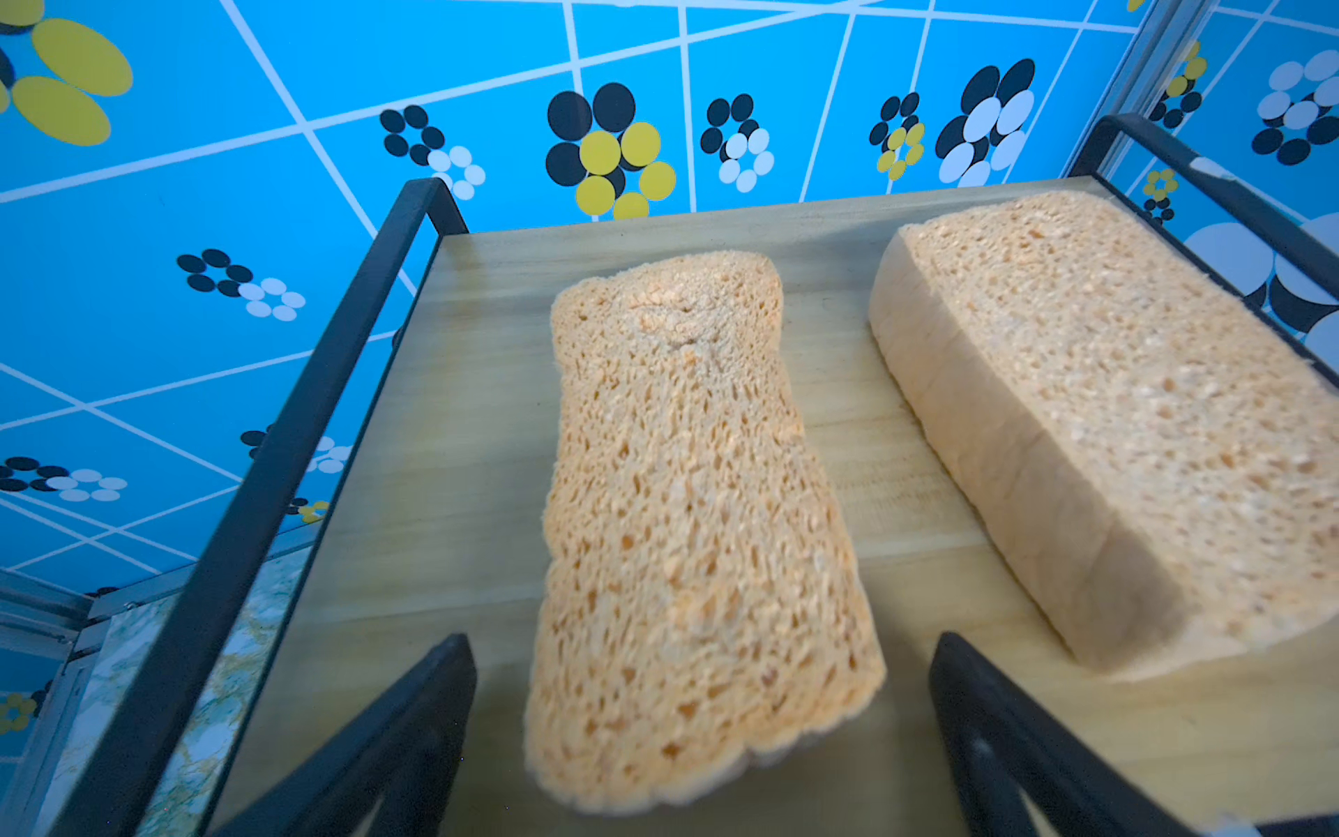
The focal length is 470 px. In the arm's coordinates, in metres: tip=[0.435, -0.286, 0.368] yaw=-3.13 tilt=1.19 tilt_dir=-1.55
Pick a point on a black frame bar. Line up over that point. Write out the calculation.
Black frame bar: at (202, 637)
Where the gripper would land: (695, 660)
Gap right in the picture ≈ -0.091 m
Gap up in the picture ≈ 0.002 m
Picture right, in the arm's axes = (cos(yaw), sin(yaw)) = (cos(-3.13), sin(-3.13)) = (-1.000, -0.012)
Picture up, in the arm's axes = (-sin(yaw), cos(yaw)) = (0.012, -1.000)
Move = gap right * picture right + gap up * picture up = -0.091 * (-1.000, -0.012) + 0.002 * (0.012, -1.000) = (0.091, -0.001) m
New position = tip + move = (0.435, -0.286) + (0.091, -0.001) = (0.526, -0.287) m
Distance to move = sqrt(0.091^2 + (-0.001)^2) = 0.091 m
Already lined up (within 0.02 m)? 0.091 >= 0.02, so no
